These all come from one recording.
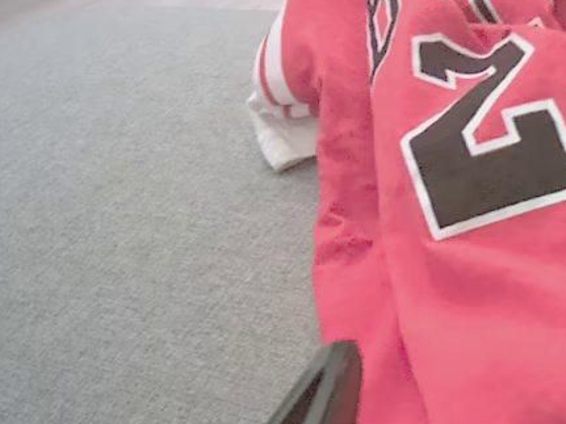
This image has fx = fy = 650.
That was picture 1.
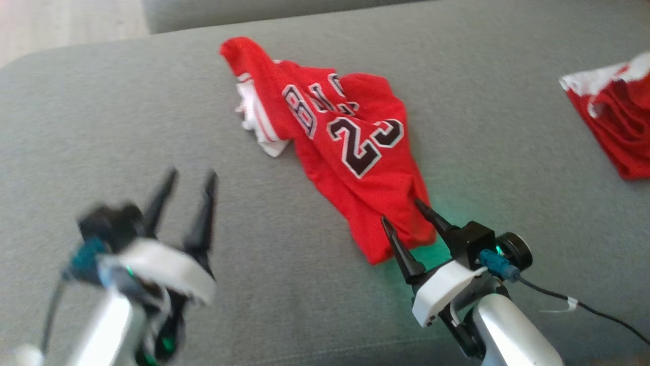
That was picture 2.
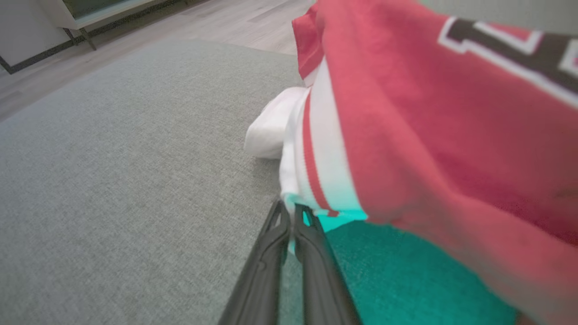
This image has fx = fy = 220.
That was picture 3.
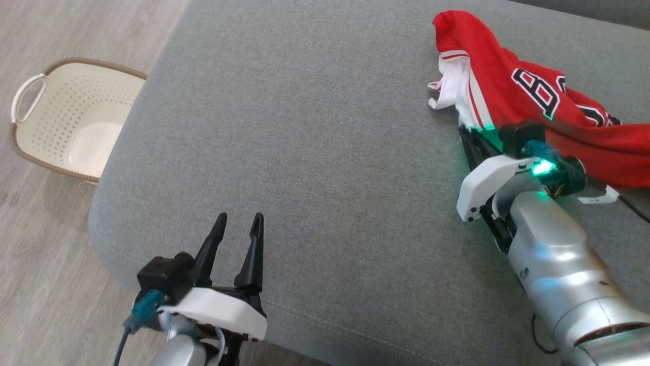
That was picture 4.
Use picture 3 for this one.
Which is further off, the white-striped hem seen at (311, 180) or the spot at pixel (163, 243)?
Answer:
the spot at pixel (163, 243)
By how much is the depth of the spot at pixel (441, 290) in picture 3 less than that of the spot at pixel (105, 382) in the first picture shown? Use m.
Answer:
0.128 metres
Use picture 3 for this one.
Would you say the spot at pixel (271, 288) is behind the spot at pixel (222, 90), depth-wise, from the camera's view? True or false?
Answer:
false
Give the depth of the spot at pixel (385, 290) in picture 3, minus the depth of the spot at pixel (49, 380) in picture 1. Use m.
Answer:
-0.135 metres
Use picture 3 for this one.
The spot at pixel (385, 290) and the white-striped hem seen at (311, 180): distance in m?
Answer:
~0.055 metres
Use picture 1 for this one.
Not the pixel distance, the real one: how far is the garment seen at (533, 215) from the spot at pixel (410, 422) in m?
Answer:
~0.060 metres
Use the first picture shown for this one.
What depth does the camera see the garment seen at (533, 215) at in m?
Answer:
~0.155 metres
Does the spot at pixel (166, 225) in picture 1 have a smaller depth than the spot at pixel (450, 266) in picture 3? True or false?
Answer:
false
